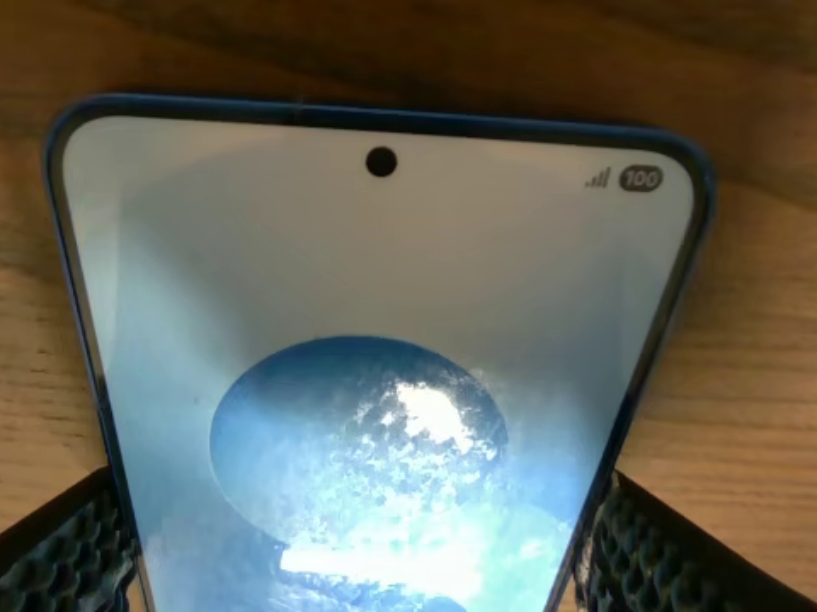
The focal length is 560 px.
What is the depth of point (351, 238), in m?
0.067
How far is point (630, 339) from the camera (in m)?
0.075
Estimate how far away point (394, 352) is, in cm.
7.3
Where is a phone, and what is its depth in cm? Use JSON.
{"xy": [375, 281], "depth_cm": 6.9}
